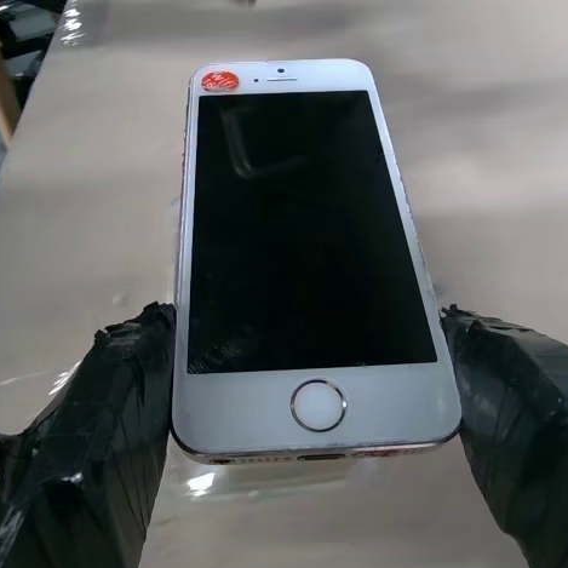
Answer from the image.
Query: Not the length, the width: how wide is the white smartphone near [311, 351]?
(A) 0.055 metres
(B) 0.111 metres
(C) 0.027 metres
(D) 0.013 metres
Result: A
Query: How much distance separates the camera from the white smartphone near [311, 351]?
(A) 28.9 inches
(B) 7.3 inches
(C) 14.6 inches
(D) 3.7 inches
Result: D
